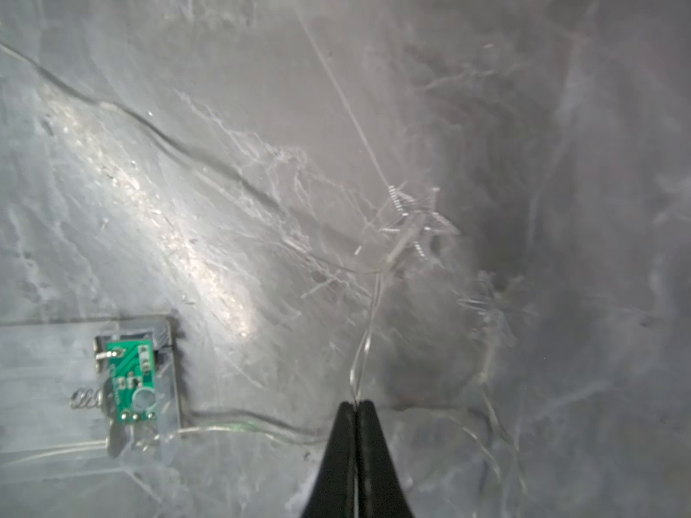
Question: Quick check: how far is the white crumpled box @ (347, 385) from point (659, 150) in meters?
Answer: This image doesn't seem to have a white crumpled box in it.

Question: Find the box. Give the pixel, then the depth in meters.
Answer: (130, 381), 0.111 m

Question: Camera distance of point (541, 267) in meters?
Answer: 0.132 m

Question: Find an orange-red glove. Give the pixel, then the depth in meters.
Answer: There isn't an orange-red glove in this view.

